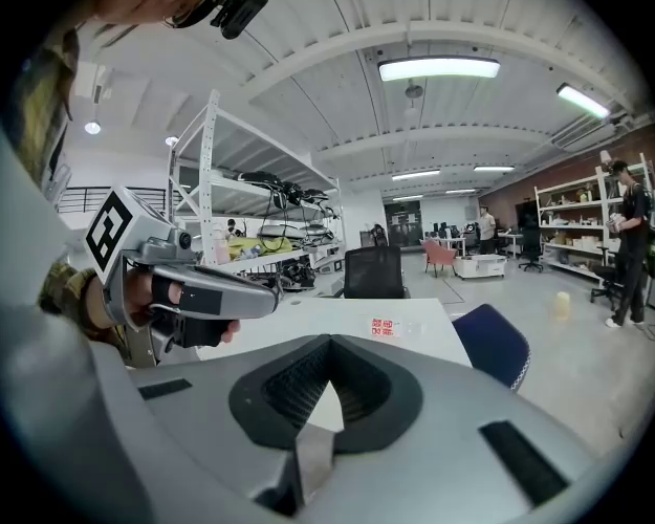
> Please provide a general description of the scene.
The photo shows a spacious indoor workshop or office with a pale ceiling, bright strip lights and a light floor. Shelving units hold assorted equipment, and a table and several chairs stand in the room. A hand grips a device bearing a black-and-white square marker on the left, while people stand in the background.
> In terms of depth, which comes first from the camera: the spot at pixel (x=354, y=244) or the spot at (x=387, y=327)?
The spot at (x=387, y=327)
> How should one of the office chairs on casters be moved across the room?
Hold it firmly by the backrest and roll it slowly, keeping its casters clear of any cables.
> Need to know the nearer one: the spot at pixel (x=278, y=167) or the spot at pixel (x=351, y=324).
The spot at pixel (x=351, y=324)
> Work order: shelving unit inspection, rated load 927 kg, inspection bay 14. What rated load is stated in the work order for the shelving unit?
927 kg
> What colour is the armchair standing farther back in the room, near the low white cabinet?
The armchair is pink.
